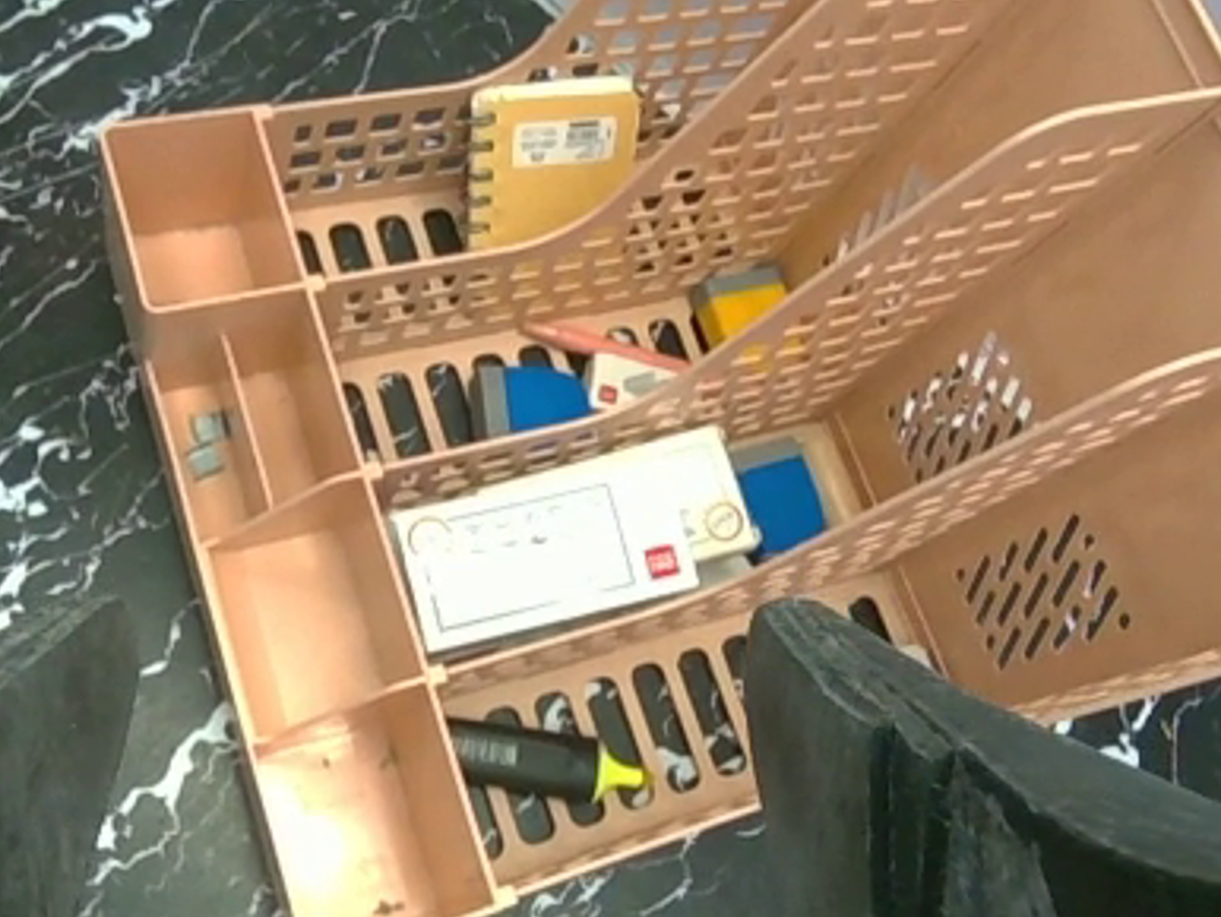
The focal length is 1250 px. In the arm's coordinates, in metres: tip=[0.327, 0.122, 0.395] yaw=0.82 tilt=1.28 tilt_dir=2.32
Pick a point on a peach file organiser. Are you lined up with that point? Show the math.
Peach file organiser: pixel (748, 343)
Spot straight below the gripper: (231, 884)
Gap right in the picture ~ 0.166 m
Gap up in the picture ~ 0.180 m
Picture right, in the arm's axes = (cos(yaw), sin(yaw)) = (cos(0.82), sin(0.82)) = (0.682, 0.731)
Picture up, in the arm's axes = (-sin(yaw), cos(yaw)) = (-0.731, 0.682)
Move = gap right * picture right + gap up * picture up = 0.166 * (0.682, 0.731) + 0.180 * (-0.731, 0.682) = (-0.018, 0.244) m
New position = tip + move = (0.327, 0.122) + (-0.018, 0.244) = (0.309, 0.366) m
Distance to move = sqrt((-0.018)**2 + 0.244**2) = 0.245 m
Lined up (within 0.02 m)? 0.245 >= 0.02, so no
